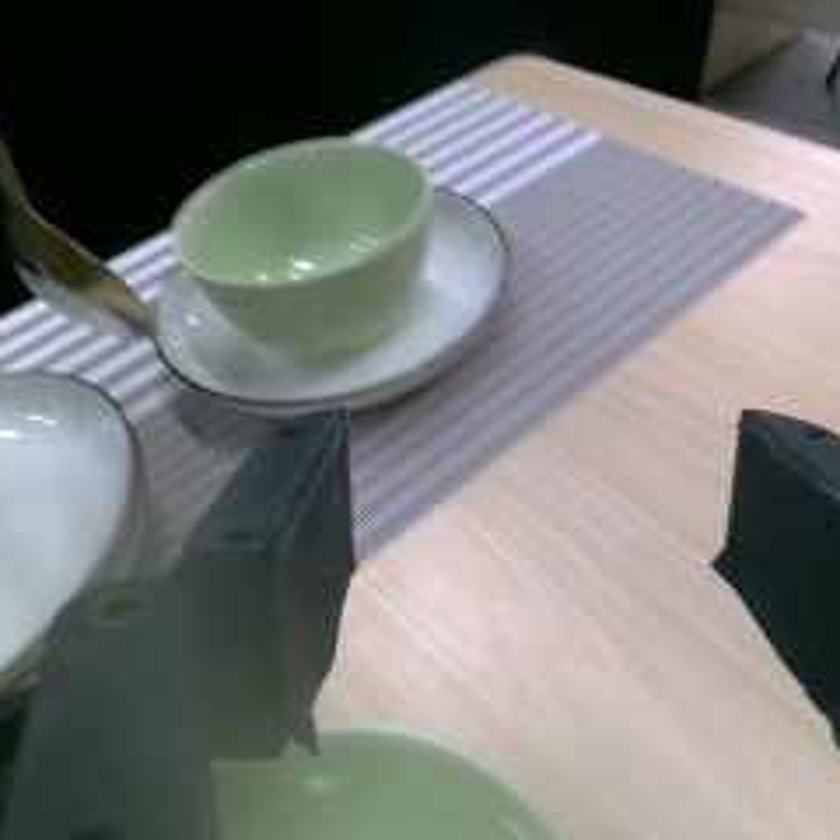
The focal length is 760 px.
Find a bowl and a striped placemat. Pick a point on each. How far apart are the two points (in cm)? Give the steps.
Bowl: pixel (302, 225), depth ≈ 40.6 cm
Striped placemat: pixel (628, 232), depth ≈ 42.7 cm
Gap across the image ≈ 17.8 cm
Depth gap = 42.7 − 40.6 = 2.1 cm
Distance = √(gap across the image² + depth gap²) = √(17.8² + 2.1²) = 17.9 cm
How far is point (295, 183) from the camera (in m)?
0.40
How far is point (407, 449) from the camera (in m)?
0.34
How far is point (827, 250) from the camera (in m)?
0.39
